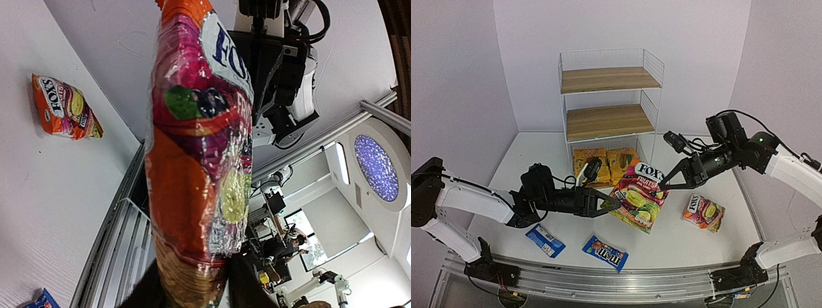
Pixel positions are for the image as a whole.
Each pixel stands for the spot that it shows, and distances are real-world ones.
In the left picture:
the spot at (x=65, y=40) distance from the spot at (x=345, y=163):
488 cm
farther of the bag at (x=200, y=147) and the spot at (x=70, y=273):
The spot at (x=70, y=273)
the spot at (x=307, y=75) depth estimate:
30 cm
